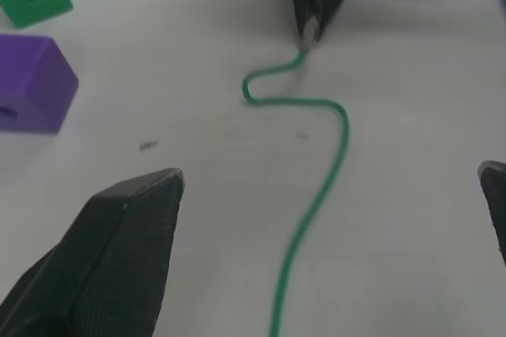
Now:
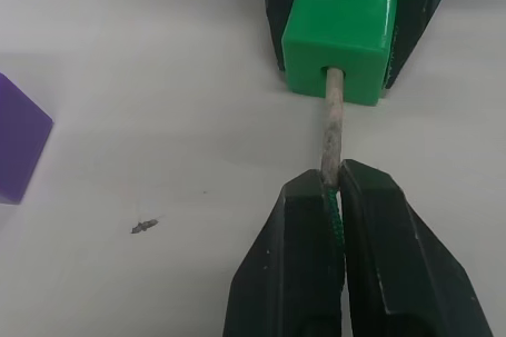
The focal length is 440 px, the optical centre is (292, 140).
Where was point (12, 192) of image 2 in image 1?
[51, 124]
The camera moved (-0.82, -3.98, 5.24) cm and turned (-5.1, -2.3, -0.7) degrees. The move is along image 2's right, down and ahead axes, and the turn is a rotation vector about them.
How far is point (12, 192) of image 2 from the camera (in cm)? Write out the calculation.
In image 1: (51, 124)
Lens distortion: small
Without the rotation = (51, 124) rotated by (5.1, 2.3, 0.7) degrees = (72, 82)
Disparity in y = 82 - 192 = -110 px
Pixels from centre = 82 - 140 = -58 px
Depth = (focal length * move down - pixels from centre * move ahead) / disparity = (440 * (-3.98) - (-58) * 5.24) / (-110) = (-1751.2 - (-303.92)) / (-110) = -1447.28 / (-110) = 13.2 cm
